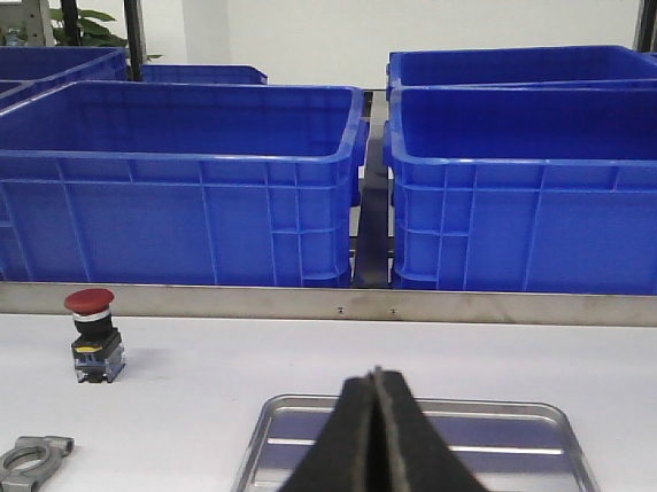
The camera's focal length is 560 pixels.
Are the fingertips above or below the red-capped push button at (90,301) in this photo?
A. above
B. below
B. below
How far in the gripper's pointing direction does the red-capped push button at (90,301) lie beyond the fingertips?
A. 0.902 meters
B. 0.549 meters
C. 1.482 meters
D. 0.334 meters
D. 0.334 meters
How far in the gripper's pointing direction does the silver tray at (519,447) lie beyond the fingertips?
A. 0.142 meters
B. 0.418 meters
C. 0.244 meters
C. 0.244 meters
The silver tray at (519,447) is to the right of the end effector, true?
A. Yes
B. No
A. Yes
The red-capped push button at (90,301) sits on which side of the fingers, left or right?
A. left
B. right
A. left
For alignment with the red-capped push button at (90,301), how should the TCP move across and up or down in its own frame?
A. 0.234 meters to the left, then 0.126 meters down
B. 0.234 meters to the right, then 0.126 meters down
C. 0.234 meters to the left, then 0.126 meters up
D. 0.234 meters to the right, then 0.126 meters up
A. 0.234 meters to the left, then 0.126 meters down
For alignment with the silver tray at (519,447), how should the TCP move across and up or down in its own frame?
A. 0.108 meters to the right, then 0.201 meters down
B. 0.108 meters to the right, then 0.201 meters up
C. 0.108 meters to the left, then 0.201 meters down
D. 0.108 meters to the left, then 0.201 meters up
A. 0.108 meters to the right, then 0.201 meters down
